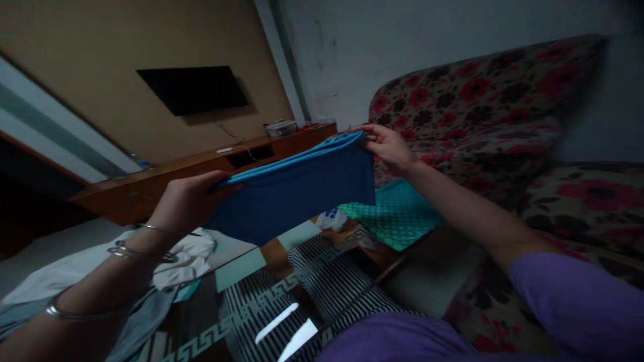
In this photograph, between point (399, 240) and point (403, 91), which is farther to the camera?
point (403, 91)

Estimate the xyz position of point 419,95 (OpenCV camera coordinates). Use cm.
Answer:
(66.0, -83.6, 109.1)

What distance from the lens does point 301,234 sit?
460 millimetres

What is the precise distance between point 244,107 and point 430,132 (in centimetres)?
193.7

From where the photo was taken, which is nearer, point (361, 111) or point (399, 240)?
point (399, 240)

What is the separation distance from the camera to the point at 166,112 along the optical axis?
4.571 ft

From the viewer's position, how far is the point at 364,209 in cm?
52.1

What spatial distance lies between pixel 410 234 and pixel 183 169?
66.84 inches

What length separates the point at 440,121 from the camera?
3.503ft

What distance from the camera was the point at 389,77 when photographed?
147.2cm

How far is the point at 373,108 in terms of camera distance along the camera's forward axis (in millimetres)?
1407

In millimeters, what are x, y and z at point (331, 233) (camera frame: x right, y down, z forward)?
(36, 326, 811)

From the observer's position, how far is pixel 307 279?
1.484 ft

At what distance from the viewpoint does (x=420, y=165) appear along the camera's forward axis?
0.808ft

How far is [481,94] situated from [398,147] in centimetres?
114.7

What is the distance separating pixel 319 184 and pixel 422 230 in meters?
0.32

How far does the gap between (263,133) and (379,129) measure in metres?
2.04

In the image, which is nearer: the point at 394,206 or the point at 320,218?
the point at 394,206

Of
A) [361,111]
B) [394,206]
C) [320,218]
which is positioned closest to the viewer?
[394,206]

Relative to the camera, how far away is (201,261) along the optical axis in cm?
43.7

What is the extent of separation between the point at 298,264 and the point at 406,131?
1.40 m

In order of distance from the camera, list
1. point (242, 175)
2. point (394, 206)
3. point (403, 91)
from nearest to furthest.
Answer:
point (242, 175) → point (394, 206) → point (403, 91)

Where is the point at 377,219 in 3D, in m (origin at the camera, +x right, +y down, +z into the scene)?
(0.160, 0.132, 0.475)
